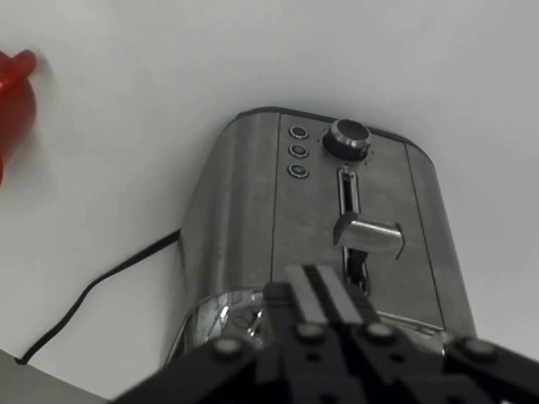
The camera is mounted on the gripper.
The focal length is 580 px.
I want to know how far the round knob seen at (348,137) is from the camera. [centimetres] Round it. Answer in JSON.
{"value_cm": 34}
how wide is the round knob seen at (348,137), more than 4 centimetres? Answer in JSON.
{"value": false}
